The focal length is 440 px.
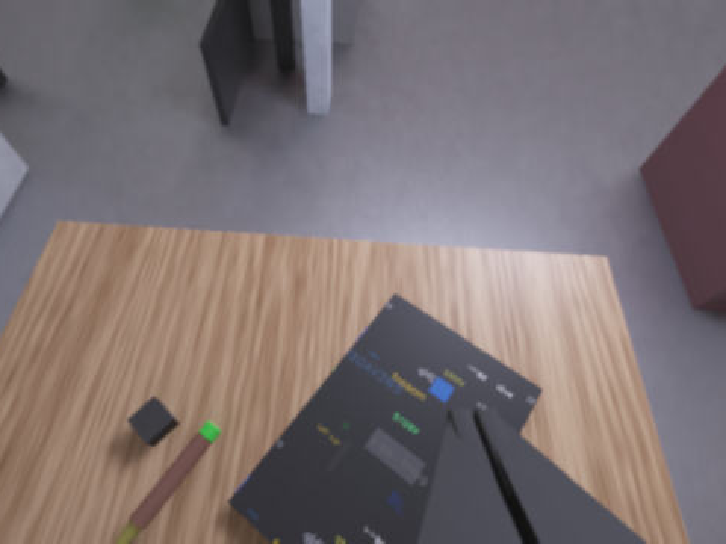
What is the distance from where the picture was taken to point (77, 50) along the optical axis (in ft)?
6.152

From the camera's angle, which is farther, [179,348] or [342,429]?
[179,348]

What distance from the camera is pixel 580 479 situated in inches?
15.08

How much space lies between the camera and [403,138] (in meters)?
1.697

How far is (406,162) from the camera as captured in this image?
1.631m

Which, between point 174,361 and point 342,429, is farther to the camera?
point 174,361

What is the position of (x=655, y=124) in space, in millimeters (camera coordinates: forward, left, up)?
(1813, -1179, 594)

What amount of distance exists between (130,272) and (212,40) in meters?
1.268

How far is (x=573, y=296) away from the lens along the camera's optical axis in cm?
47.6

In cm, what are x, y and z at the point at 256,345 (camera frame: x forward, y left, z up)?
(42.6, 10.6, -7.3)

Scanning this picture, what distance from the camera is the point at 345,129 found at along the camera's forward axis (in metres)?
1.706

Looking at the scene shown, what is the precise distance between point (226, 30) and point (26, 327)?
148.6 centimetres

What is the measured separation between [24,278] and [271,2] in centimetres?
129.5

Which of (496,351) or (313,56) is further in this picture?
(313,56)

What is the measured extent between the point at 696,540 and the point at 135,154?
2.010m

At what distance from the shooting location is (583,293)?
1.571ft

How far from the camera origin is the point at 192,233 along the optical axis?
48.9cm
